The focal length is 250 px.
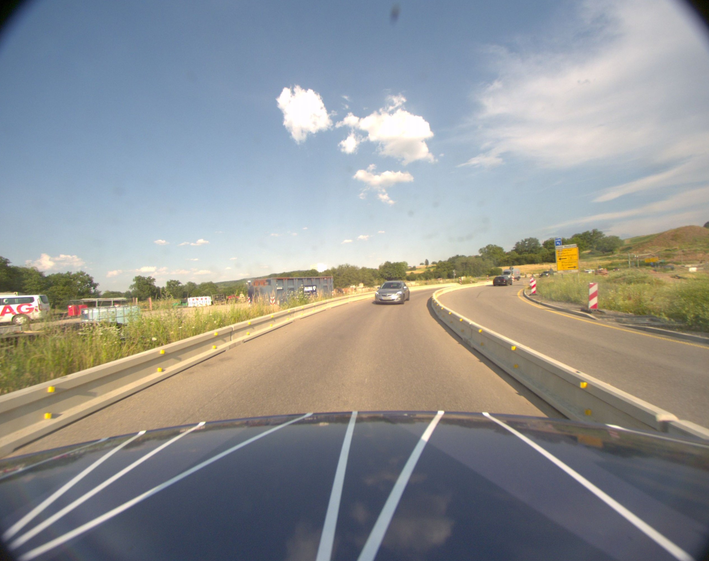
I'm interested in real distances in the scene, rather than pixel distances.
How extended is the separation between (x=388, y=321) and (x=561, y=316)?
7.29 metres

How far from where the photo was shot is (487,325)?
873 cm

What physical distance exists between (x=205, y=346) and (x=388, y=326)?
5752 mm

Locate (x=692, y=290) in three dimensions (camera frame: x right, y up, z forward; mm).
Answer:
(9104, -275, 6819)

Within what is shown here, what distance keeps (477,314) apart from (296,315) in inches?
310

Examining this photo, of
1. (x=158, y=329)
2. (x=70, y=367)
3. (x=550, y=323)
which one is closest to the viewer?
(x=70, y=367)

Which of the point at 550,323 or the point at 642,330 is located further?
the point at 550,323

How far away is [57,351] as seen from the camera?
3.46m

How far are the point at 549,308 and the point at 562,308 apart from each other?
0.52m

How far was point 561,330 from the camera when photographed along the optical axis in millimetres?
7837

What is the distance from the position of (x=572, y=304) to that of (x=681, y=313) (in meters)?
7.71

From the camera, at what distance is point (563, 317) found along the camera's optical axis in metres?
10.3

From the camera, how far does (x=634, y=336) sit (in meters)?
6.98

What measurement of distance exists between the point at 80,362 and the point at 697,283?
1361 centimetres

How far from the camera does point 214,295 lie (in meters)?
30.4

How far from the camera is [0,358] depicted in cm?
305

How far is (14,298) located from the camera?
17.1m

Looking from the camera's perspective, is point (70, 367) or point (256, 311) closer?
point (70, 367)

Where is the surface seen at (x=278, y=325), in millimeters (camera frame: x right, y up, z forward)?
(-2552, -1514, 8543)

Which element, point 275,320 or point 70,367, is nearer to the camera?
point 70,367

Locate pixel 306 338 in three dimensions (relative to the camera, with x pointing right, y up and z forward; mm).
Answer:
(-1404, -1683, 7343)

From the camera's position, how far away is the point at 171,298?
30.0m

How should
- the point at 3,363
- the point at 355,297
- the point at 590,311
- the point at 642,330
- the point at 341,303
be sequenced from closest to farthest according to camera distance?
1. the point at 3,363
2. the point at 642,330
3. the point at 590,311
4. the point at 341,303
5. the point at 355,297
